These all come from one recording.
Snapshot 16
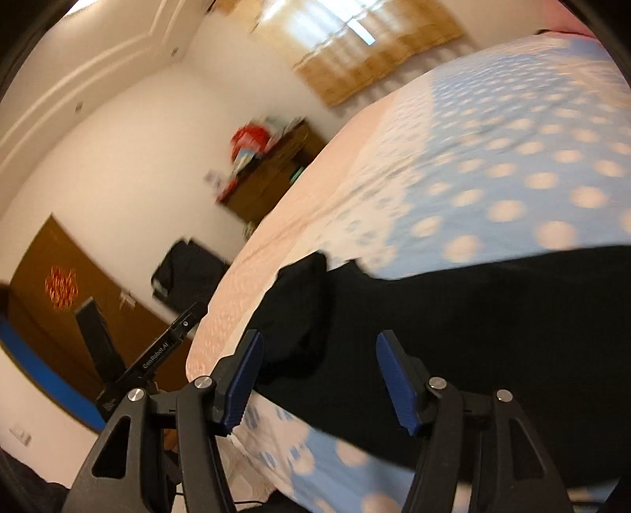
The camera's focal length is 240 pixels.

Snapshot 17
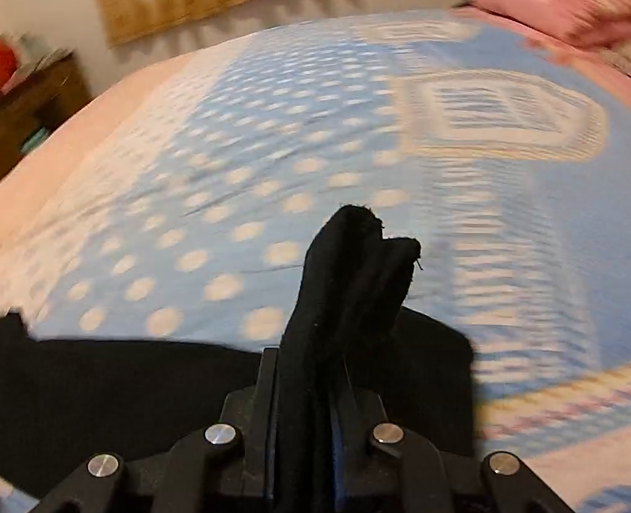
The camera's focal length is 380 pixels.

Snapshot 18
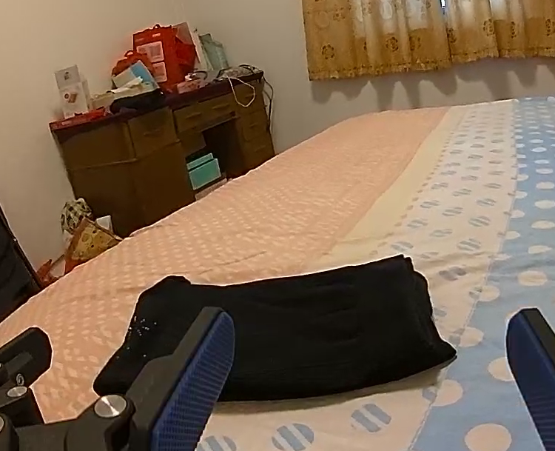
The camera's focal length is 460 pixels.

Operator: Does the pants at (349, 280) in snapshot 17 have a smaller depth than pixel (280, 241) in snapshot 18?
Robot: yes
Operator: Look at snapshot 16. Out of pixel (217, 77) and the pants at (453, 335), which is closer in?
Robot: the pants at (453, 335)
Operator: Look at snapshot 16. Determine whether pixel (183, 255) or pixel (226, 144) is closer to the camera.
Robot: pixel (183, 255)
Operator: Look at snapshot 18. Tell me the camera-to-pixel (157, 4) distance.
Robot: 100.2 inches
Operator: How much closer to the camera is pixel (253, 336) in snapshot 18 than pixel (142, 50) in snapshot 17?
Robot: 63.8 inches
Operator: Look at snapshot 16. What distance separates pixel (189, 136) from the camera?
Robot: 77.0 inches
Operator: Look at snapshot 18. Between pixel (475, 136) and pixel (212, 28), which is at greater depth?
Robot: pixel (212, 28)
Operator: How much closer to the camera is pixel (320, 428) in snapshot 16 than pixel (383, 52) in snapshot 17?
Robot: 22.9 inches
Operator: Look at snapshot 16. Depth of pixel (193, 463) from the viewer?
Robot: 1.6 inches
